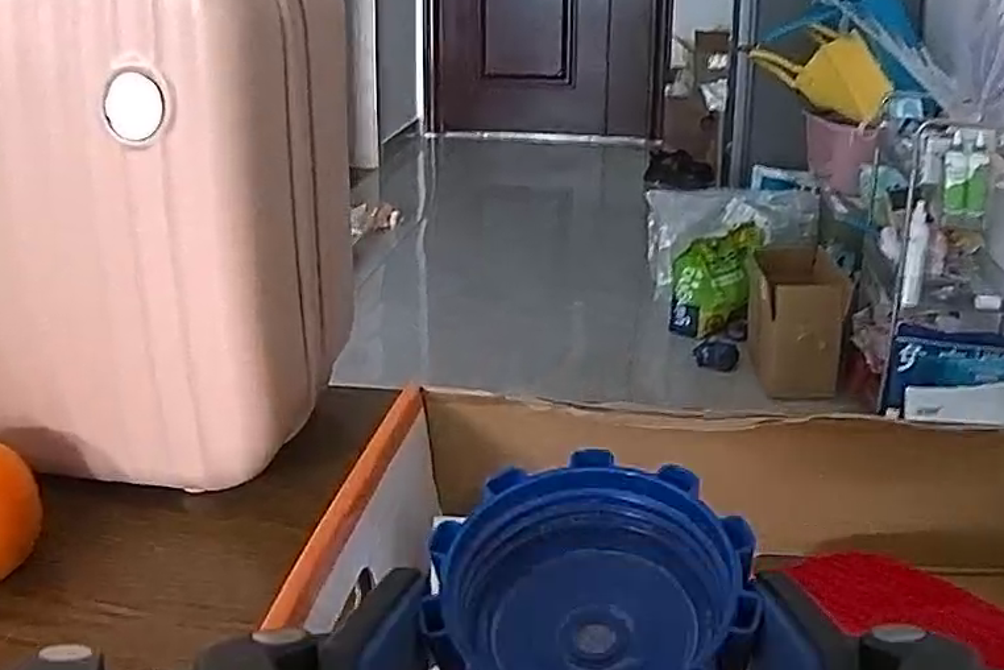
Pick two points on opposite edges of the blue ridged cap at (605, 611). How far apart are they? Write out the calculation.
True size: about 4.5 cm
Endpoints: (432, 573), (751, 644)
Size in pixels = sqrt((751 - 432)^2 + (644 - 573)^2) = 327 px
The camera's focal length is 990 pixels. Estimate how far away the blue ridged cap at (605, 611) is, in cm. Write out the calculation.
Distance = focal length * true size / size in pixels = 990 * 4.5 / 327 = 13.6 cm
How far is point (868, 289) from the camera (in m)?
2.146
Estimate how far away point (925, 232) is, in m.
1.874
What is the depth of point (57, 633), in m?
0.320
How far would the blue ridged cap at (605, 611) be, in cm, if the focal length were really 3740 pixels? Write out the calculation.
Distance = focal length * true size / size in pixels = 3740 * 4.5 / 327 = 51.5 cm
